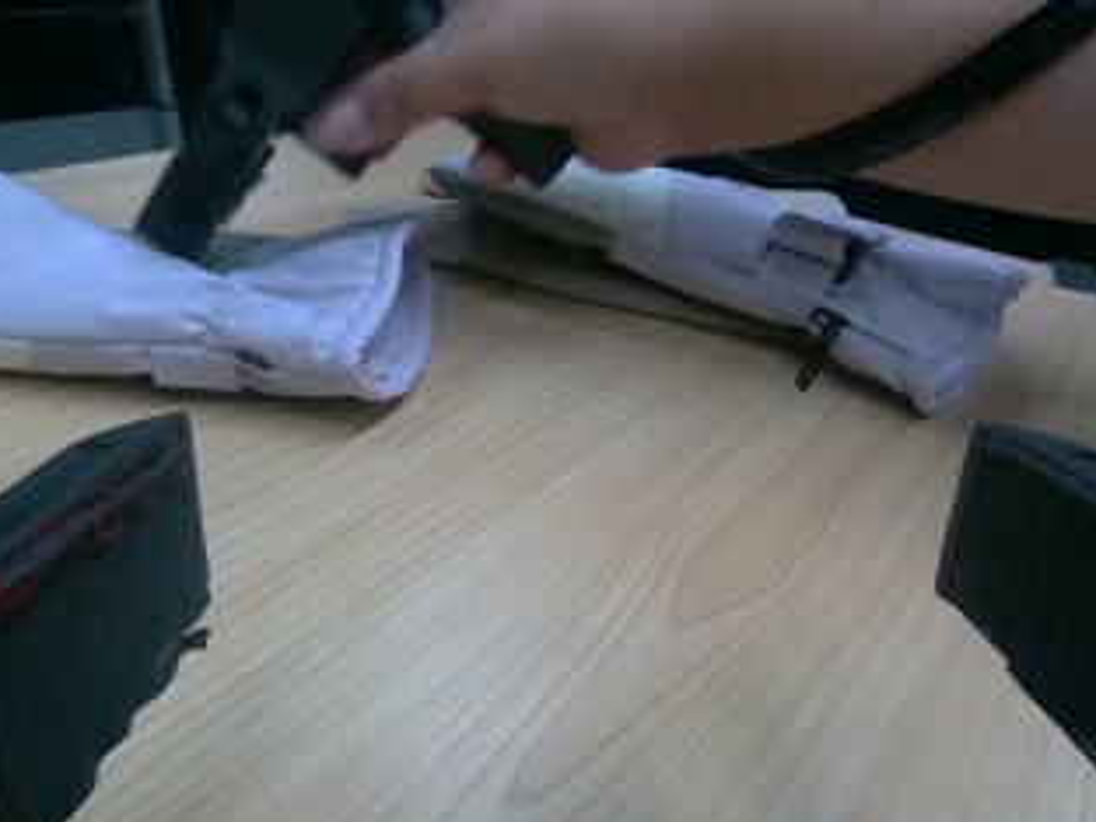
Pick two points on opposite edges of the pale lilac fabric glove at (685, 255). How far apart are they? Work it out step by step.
True span ≈ 23.8 cm
Edge pixels: (427, 177), (990, 348)
Apparent span = √((990 - 427)² + (348 - 177)²) = 588 px
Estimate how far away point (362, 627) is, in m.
0.17
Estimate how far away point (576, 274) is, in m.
0.34
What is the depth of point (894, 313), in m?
0.26
